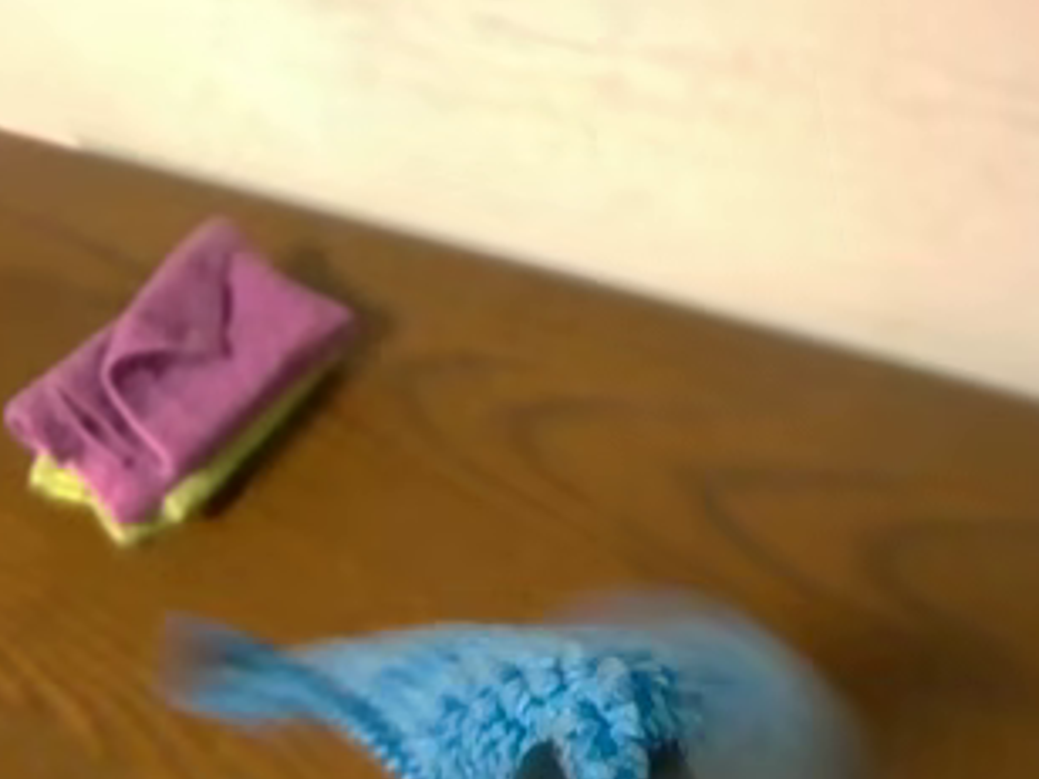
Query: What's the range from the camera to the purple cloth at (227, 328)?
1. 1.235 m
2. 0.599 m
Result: 2. 0.599 m
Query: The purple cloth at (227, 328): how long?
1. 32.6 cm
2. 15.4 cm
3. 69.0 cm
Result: 2. 15.4 cm
